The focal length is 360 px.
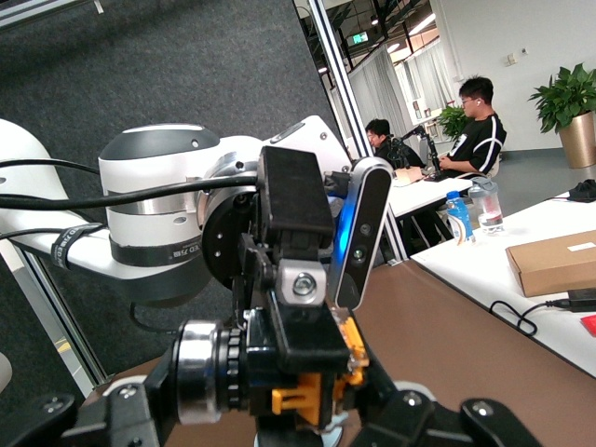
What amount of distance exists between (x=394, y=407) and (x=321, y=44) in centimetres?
127.1

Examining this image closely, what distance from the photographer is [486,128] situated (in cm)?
271.7

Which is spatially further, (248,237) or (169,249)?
(169,249)

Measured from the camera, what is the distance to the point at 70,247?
355 mm

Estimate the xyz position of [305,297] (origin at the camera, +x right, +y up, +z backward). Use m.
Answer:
(0.002, -0.026, -0.129)

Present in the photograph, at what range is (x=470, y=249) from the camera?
1.19m

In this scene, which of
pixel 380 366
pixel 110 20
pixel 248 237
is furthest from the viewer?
pixel 110 20

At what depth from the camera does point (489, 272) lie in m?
1.02

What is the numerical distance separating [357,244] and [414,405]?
0.339 ft

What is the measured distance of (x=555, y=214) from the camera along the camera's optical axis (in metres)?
1.21

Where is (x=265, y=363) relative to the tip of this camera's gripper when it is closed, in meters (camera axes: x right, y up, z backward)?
(0.000, 0.015, 0.049)

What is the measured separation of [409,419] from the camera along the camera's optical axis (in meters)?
0.10

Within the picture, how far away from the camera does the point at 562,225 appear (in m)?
1.12

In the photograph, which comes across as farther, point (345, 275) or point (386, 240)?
point (386, 240)

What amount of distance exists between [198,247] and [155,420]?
8.07 inches

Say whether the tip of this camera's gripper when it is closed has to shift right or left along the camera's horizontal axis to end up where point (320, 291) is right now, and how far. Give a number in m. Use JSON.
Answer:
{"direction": "right", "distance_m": 0.018}

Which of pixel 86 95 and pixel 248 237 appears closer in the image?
pixel 248 237

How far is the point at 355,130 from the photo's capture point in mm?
1248

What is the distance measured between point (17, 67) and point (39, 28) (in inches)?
5.57

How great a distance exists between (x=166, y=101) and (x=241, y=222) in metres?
1.15

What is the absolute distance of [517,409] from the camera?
0.58 metres

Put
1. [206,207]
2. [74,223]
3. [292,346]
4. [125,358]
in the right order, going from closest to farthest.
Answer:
[292,346] < [206,207] < [74,223] < [125,358]

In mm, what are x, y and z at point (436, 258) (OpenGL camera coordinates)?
(464, -113, -1227)

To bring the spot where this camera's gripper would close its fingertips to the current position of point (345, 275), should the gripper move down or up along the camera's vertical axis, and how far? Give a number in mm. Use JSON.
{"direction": "up", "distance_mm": 31}

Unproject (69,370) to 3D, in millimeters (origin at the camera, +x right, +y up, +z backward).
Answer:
(-795, -499, -1228)

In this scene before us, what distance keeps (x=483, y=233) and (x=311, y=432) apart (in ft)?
4.34

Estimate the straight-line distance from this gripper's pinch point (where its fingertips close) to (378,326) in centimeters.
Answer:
86.4
